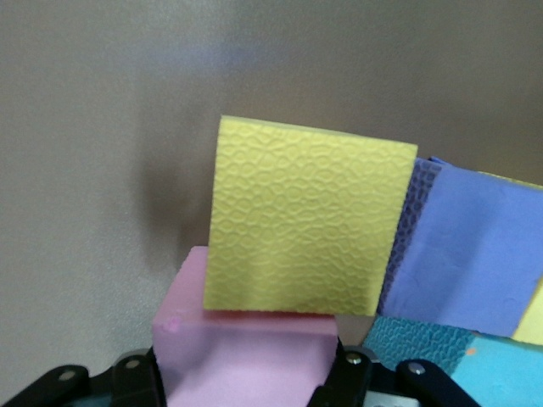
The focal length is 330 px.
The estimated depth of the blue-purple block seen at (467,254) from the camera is 112 millimetres.
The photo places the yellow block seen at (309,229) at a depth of 96 millimetres.
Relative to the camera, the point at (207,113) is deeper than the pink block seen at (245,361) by 43 millimetres.
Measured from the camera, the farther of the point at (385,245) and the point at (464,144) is the point at (464,144).
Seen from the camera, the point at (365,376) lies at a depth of 102 millimetres.
